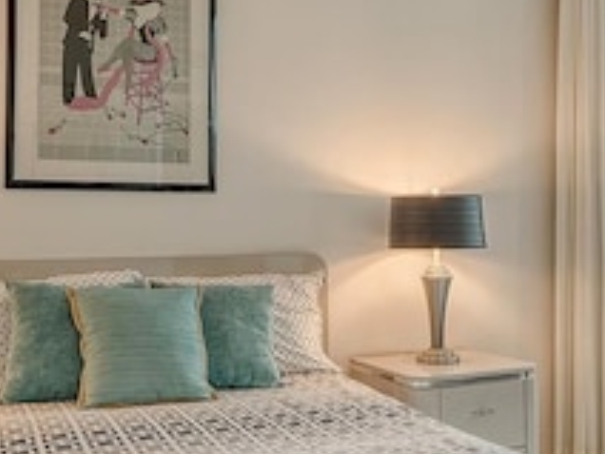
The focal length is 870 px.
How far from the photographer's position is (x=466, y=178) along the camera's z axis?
3.82 metres

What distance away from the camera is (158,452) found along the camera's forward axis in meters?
2.10

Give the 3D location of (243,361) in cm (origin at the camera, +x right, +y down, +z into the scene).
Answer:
(-18, 43, 282)

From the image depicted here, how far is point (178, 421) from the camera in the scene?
2391 millimetres

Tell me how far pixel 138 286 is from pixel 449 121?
1.66 meters

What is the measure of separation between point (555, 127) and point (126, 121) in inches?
76.3

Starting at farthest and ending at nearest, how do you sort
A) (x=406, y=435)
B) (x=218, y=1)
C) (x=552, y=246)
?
(x=552, y=246), (x=218, y=1), (x=406, y=435)

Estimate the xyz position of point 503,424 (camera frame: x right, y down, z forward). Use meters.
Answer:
(0.76, 0.74, 3.24)

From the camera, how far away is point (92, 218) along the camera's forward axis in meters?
3.17

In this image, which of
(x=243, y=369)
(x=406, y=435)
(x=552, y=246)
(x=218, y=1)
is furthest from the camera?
(x=552, y=246)

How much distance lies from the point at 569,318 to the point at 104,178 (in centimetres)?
210

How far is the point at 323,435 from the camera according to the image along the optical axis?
2.25 meters

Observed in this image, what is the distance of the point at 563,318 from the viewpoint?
384 cm

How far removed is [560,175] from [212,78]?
1.63 m

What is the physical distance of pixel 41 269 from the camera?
3066 millimetres

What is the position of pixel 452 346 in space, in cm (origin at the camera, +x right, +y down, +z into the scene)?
(66, 52, 378)

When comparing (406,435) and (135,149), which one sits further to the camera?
(135,149)

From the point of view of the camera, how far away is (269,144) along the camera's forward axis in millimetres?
3444

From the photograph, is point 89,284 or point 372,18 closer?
point 89,284

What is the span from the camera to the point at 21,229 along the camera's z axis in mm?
3076

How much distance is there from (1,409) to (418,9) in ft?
7.61

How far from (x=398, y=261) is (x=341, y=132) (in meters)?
0.61

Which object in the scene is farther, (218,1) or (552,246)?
(552,246)
